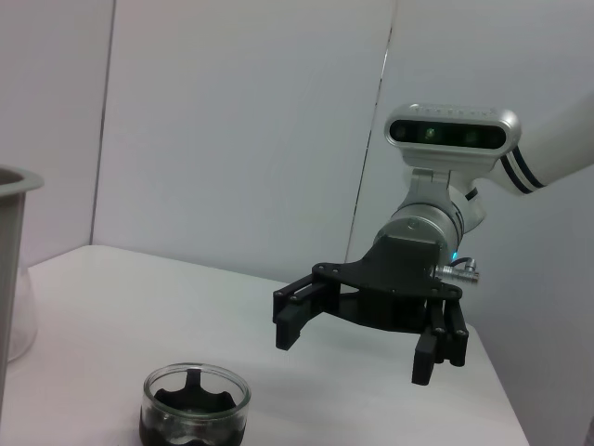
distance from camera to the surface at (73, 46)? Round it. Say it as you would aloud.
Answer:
Seventy-three centimetres
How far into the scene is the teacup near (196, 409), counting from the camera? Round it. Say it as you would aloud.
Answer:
Forty-one centimetres
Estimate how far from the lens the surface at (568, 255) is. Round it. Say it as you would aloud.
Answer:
Eighty-two centimetres
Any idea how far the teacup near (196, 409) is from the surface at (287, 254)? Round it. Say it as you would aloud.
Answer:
Forty-seven centimetres
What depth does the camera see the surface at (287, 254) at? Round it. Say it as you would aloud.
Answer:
Eighty-seven centimetres
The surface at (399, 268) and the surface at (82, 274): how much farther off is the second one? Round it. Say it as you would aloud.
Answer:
Thirty-eight centimetres
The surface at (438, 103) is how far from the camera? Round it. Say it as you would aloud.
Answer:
Eighty-one centimetres
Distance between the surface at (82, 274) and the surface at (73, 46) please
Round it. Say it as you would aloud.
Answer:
Twenty-nine centimetres
